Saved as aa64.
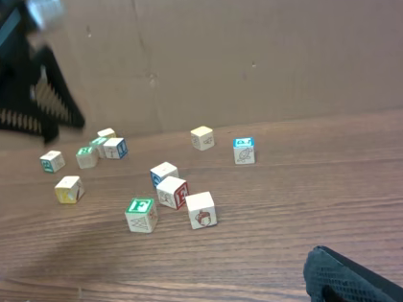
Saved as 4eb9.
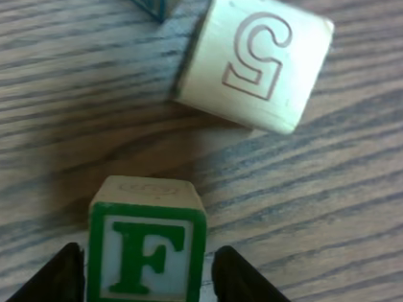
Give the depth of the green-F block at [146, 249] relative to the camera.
~7.8 cm

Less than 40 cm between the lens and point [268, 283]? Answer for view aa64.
yes

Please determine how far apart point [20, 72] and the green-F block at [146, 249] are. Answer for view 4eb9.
~7.1 cm

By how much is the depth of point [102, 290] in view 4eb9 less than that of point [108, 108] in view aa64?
56.2 cm

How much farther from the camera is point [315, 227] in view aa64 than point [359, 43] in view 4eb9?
24.8 cm

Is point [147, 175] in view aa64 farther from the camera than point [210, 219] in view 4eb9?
yes

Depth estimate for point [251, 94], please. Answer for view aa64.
~60.5 cm

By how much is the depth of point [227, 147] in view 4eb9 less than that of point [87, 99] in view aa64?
52.3 cm

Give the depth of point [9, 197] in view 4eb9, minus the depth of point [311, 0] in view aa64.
-42.5 cm

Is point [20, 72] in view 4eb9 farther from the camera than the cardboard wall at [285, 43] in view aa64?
no

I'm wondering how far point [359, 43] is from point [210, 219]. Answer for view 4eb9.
~7.8 cm

